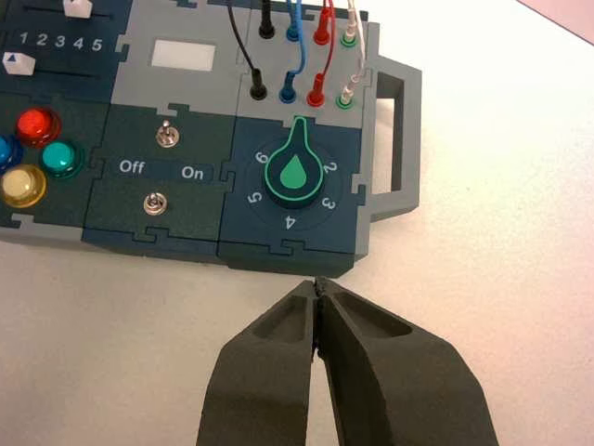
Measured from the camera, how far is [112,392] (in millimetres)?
344

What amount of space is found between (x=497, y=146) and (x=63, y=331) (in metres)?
0.46

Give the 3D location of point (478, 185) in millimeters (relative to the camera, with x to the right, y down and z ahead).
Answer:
(181, -38, 395)

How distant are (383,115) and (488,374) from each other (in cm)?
26.6

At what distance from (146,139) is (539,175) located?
0.38 metres

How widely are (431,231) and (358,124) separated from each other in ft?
0.46

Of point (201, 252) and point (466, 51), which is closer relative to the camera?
point (201, 252)

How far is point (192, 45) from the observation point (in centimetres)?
31.9

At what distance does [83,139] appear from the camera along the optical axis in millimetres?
297

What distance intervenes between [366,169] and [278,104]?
8.5cm

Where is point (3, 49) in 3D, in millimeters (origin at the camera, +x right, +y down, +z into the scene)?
(-234, -138, 309)

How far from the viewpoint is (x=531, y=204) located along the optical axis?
39.3cm

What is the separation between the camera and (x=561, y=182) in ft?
1.31

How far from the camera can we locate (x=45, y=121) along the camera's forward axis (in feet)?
0.95

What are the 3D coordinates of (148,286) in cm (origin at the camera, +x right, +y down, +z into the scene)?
(-13.7, 5.9, 36.3)

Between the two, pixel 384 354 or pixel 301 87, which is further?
pixel 301 87

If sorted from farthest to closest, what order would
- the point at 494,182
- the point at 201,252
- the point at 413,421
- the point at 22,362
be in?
1. the point at 494,182
2. the point at 22,362
3. the point at 201,252
4. the point at 413,421

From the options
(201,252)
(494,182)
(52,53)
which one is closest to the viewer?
(201,252)

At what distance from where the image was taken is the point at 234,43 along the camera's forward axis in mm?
320

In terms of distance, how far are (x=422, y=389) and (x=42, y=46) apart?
0.37 meters

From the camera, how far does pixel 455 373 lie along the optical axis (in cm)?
7.4

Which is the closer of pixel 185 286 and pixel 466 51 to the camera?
pixel 185 286

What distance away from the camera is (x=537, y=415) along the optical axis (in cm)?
35.4
